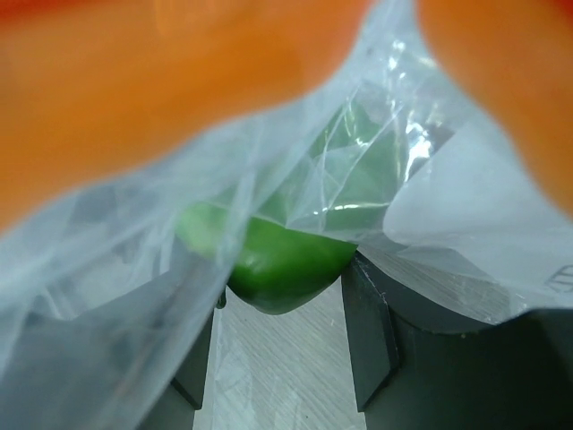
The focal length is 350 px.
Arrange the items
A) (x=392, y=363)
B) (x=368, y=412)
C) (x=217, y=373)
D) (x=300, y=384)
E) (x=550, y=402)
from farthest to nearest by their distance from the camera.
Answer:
(x=217, y=373) > (x=300, y=384) > (x=368, y=412) > (x=392, y=363) > (x=550, y=402)

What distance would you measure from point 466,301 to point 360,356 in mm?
116

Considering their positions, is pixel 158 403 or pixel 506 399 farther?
pixel 158 403

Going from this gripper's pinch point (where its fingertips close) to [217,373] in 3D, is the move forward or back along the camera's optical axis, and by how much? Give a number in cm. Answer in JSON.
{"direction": "forward", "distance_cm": 12.5}

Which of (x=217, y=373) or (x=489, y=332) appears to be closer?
(x=489, y=332)

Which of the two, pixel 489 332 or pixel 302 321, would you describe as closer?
pixel 489 332

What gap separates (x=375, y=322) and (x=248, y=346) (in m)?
0.194

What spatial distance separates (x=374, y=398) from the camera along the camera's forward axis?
92mm

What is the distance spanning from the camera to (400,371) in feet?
0.236

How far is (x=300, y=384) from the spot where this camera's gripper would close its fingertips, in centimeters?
13.1

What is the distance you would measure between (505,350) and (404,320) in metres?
0.031

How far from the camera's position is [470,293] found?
196 millimetres

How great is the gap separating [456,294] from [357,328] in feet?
0.370

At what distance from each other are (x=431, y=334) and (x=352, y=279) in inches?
2.60

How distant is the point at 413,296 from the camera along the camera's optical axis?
0.093 metres

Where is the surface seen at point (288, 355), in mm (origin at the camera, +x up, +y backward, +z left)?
(-99, -246, -1)

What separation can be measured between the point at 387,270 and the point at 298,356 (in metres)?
0.086

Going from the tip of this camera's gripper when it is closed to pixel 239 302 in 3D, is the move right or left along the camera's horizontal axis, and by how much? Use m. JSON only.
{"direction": "left", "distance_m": 0.035}

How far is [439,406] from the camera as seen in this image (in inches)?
2.38

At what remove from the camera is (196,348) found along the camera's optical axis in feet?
0.341

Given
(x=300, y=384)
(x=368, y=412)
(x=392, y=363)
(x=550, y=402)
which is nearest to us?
(x=550, y=402)

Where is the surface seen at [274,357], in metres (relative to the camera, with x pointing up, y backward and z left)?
(-0.103, -0.251, 0.010)

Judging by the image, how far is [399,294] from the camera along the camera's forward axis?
94 mm

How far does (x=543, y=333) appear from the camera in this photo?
37 mm

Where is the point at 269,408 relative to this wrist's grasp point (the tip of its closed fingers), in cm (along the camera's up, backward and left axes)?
(-11.8, -9.5, 1.0)

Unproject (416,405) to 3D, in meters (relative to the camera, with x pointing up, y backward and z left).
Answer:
(-0.038, -0.069, -0.026)

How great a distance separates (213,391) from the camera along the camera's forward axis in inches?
10.71
